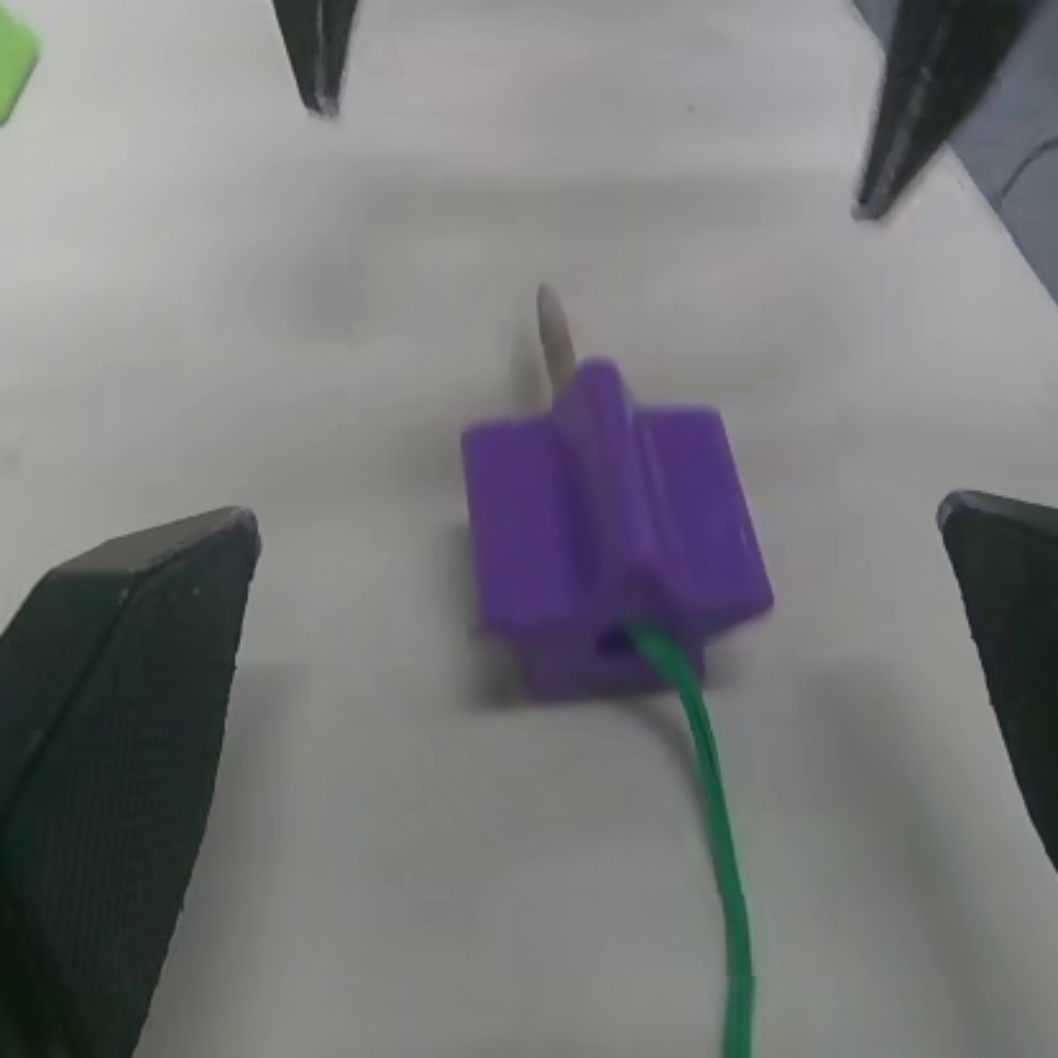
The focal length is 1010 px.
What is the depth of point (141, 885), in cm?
7.2
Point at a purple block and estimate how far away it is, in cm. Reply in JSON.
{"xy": [609, 520], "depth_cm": 10.9}
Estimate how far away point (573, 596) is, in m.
0.110
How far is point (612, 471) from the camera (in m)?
0.111
